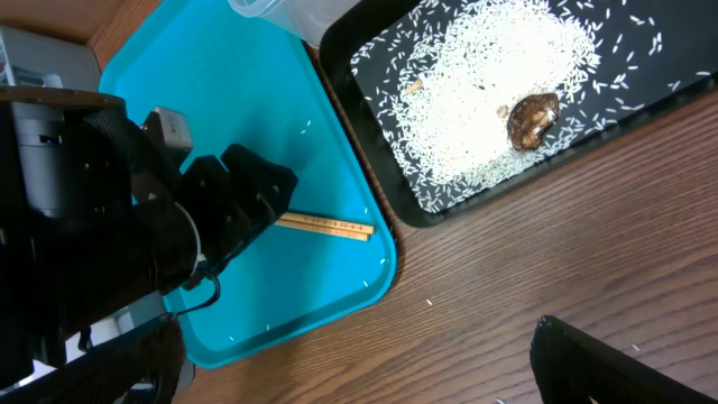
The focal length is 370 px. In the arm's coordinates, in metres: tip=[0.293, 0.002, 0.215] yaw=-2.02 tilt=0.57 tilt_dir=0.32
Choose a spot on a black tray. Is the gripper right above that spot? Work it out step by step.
Black tray: at (687, 20)
Going straight down, the gripper lands at: (469, 235)
Error right in the image ~ 0.134 m
Error up in the image ~ 0.147 m
Image right, in the arm's axes = (cos(yaw), sin(yaw)) = (cos(-2.02), sin(-2.02)) = (-0.434, -0.901)
Image up, in the arm's axes = (-sin(yaw), cos(yaw)) = (0.901, -0.434)
Move = error right * image right + error up * image up = 0.134 * (-0.434, -0.901) + 0.147 * (0.901, -0.434) = (0.074, -0.185) m
Goal = tip + move = (0.293, 0.002) + (0.074, -0.185) = (0.367, -0.183) m
Length of the move = sqrt(0.074**2 + (-0.185)**2) = 0.199 m
Lined up (within 0.02 m)? 0.199 >= 0.02, so no
